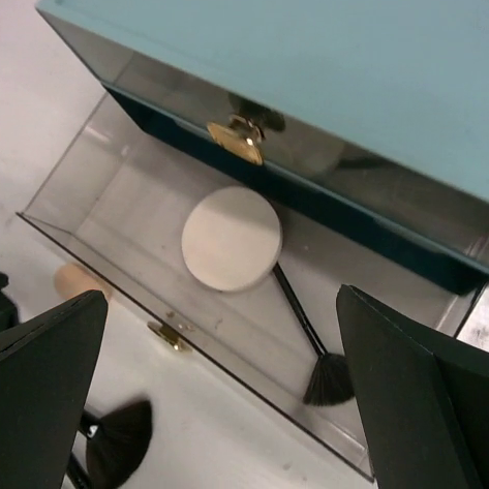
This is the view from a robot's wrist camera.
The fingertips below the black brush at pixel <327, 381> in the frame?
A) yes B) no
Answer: B)
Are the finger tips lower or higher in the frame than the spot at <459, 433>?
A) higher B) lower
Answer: A)
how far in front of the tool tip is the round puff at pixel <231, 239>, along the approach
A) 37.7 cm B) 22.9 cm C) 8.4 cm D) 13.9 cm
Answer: D)
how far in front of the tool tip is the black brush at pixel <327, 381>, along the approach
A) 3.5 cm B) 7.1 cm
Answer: A)
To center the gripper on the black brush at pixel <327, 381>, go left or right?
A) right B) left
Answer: A)
